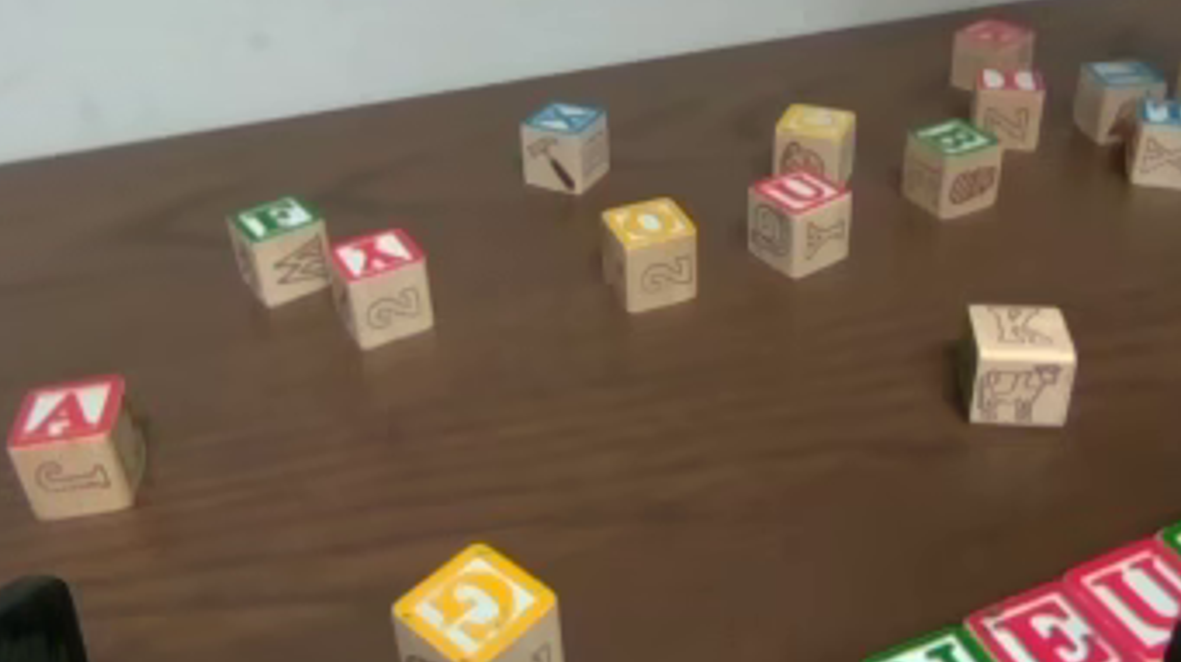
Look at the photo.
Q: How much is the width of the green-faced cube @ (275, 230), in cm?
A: The green-faced cube @ (275, 230): about 3.3 cm.
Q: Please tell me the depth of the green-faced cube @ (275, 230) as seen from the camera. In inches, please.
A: About 17.2 in from the camera.
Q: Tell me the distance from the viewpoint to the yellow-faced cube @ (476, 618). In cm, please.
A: I'd estimate 27.1 cm.
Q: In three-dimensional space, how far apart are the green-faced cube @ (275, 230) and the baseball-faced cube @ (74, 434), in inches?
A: I get 4.9 in.
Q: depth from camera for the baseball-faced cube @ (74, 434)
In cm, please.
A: Depth: 33.5 cm.
